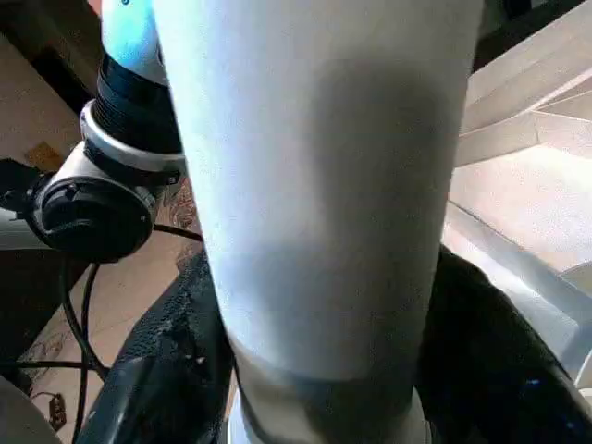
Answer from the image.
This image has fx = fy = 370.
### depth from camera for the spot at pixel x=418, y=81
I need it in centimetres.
around 4.4 cm

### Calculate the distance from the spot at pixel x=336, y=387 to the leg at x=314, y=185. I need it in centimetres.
around 4.2 cm

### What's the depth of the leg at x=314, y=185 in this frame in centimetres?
around 4.9 cm

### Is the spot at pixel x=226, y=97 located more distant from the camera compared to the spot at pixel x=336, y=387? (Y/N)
N

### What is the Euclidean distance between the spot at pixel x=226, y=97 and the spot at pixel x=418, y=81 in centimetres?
around 2.4 cm

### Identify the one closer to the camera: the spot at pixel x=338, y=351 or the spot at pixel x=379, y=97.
the spot at pixel x=379, y=97

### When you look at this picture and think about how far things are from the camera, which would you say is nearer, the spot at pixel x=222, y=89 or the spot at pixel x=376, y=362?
the spot at pixel x=222, y=89

